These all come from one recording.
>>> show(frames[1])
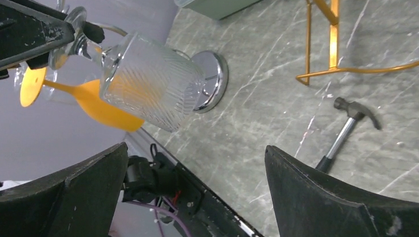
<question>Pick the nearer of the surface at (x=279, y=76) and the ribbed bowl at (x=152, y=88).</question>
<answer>That would be the ribbed bowl at (x=152, y=88).</answer>
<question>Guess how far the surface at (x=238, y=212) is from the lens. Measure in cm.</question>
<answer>46.3 centimeters.</answer>
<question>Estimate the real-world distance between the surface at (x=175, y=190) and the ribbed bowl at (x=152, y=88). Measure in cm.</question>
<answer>That's roughly 41.1 centimeters.</answer>
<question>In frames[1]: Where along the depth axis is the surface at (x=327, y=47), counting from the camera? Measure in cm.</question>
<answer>Somewhere near 39.9 centimeters.</answer>
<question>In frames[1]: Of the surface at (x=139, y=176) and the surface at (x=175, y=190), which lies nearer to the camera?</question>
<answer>The surface at (x=139, y=176) is closer to the camera.</answer>
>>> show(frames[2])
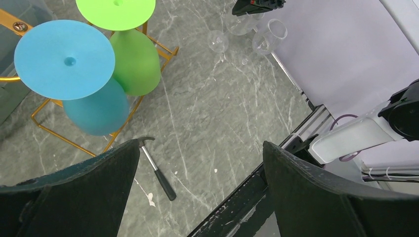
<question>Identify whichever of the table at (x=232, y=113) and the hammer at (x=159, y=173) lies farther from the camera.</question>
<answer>The table lies farther out.</answer>
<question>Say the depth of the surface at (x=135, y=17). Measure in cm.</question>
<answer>20.9 centimeters, roughly.</answer>
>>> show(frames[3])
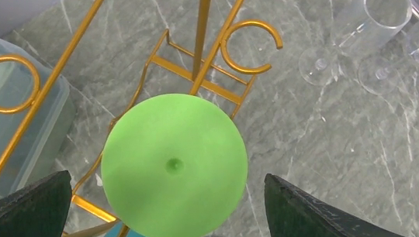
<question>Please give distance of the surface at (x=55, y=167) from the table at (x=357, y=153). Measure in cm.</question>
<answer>Approximately 47.3 centimeters.</answer>
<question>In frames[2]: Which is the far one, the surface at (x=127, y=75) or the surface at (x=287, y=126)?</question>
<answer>That would be the surface at (x=287, y=126).</answer>
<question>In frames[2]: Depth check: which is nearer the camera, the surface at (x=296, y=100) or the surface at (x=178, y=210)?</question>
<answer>Going with the surface at (x=178, y=210).</answer>
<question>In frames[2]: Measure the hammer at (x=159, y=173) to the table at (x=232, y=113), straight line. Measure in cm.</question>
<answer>Just about 26.6 centimeters.</answer>
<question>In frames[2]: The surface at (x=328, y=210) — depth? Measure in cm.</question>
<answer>Roughly 6.6 centimeters from the viewpoint.</answer>
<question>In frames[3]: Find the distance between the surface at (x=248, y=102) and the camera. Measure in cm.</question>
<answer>I'd say 55.1 centimeters.</answer>
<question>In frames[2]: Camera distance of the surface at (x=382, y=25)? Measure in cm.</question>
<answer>52.9 centimeters.</answer>
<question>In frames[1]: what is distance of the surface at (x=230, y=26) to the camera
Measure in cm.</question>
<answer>The depth is 55.9 centimeters.</answer>
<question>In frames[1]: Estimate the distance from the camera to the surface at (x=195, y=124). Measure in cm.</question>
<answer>58.4 centimeters from the camera.</answer>
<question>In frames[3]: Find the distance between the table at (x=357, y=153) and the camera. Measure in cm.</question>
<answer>Its depth is about 55.4 centimeters.</answer>
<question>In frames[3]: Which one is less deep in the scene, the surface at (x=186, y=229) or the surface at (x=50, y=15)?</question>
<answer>It looks like the surface at (x=186, y=229) is nearer.</answer>
